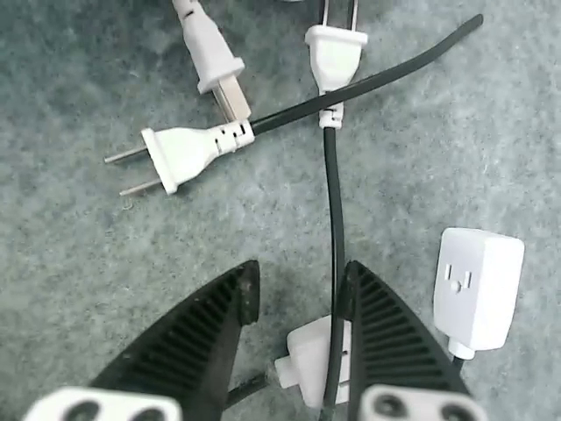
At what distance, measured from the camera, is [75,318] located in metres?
0.144

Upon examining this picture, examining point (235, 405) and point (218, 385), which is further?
point (235, 405)

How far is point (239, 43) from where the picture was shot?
0.508 ft

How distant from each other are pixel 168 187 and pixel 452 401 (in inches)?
4.19

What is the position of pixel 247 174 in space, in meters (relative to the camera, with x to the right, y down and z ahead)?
(-0.017, -0.014, 0.159)

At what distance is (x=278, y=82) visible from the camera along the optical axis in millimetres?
160

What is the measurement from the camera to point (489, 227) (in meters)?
0.196

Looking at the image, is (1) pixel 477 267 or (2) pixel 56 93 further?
(1) pixel 477 267

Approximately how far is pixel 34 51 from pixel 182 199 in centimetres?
7.0

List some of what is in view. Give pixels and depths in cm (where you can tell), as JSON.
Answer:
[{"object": "loose white plug", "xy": [180, 158], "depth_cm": 14.0}, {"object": "black cable", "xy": [333, 219]}]

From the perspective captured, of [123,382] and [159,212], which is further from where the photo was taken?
[159,212]

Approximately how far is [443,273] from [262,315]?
0.278 feet

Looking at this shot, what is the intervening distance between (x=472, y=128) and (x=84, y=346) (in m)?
0.190

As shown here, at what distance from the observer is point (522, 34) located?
19.5 cm

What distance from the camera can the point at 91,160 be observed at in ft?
0.467

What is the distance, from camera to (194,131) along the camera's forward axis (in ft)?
0.467

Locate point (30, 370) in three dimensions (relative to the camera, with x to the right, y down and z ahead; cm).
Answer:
(-9.2, 5.7, 14.1)

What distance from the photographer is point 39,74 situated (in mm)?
136
